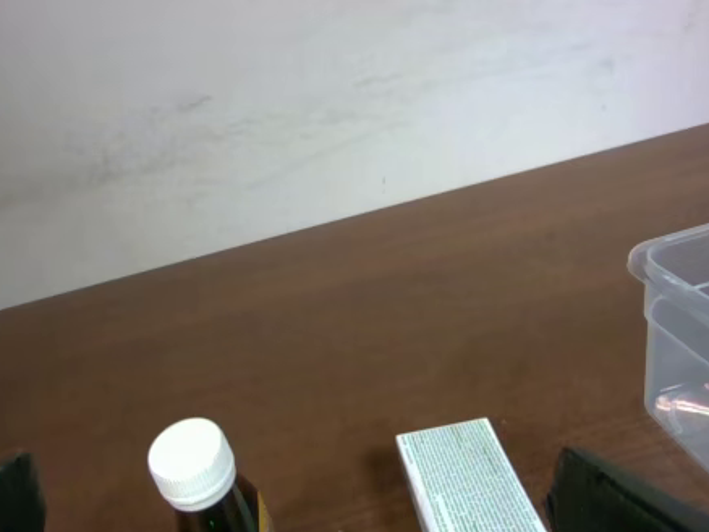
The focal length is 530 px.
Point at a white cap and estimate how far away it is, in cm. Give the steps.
Position in the image: (190, 453)
Edges: (155, 483), (229, 446)
Apparent size = √((229 - 155)² + (483 - 446)²) = 83 px
Physical size ≈ 2.6 cm
Distance = focal length × physical size / apparent size = 530 × 2.6 / 83 = 16.6 cm
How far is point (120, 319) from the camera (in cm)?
55.5
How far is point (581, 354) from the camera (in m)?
0.350
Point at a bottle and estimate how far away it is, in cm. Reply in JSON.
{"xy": [225, 531], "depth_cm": 18.4}
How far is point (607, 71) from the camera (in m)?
0.592
